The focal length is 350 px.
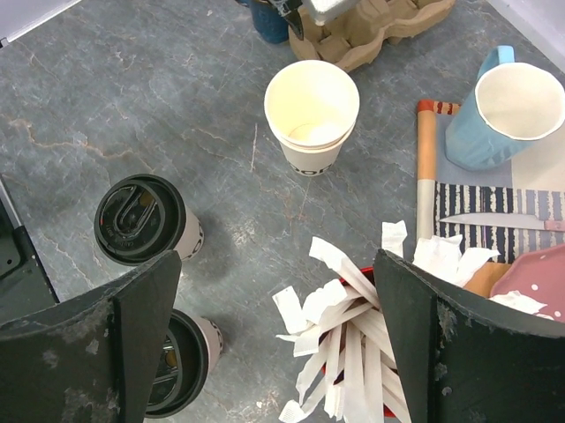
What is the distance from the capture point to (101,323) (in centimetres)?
8.6

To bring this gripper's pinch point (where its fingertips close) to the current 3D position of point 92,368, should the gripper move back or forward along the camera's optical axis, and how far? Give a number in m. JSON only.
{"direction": "back", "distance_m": 0.067}

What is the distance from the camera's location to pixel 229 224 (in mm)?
435

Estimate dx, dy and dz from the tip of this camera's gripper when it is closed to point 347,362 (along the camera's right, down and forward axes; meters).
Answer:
(0.044, 0.074, 0.066)

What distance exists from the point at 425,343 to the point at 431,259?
11.9cm

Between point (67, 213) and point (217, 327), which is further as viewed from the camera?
point (67, 213)

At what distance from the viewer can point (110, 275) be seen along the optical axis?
43.1cm

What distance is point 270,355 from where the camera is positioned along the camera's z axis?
39.4 centimetres

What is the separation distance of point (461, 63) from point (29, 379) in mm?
547

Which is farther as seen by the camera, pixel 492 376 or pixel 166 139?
pixel 166 139

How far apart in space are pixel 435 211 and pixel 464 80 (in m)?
0.19

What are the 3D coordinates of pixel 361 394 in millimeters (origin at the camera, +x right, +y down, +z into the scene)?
(47, 106, 199)

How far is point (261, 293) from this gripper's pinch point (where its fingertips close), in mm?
274

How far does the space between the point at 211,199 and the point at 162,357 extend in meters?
0.21

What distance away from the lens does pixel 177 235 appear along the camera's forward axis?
320 millimetres

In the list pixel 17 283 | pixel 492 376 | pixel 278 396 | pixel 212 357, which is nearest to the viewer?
pixel 492 376

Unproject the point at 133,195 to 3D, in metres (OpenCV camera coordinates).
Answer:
(-0.137, -0.016, 0.320)

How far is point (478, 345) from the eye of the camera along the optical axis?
73 millimetres

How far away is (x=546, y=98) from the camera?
332 millimetres

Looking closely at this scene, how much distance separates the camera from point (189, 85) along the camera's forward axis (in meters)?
0.49

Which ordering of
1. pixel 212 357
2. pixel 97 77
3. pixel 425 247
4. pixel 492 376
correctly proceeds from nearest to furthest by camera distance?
1. pixel 492 376
2. pixel 425 247
3. pixel 212 357
4. pixel 97 77

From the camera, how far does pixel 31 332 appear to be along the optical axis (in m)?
0.07

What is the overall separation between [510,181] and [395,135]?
0.15 metres

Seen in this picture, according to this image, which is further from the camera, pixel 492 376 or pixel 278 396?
pixel 278 396

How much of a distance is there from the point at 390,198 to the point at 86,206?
15.54 inches

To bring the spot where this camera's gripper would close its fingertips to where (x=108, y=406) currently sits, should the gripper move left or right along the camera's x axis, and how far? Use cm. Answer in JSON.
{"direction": "left", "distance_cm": 4.3}

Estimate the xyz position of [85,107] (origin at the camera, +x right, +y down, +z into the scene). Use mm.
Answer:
(-282, -151, 493)
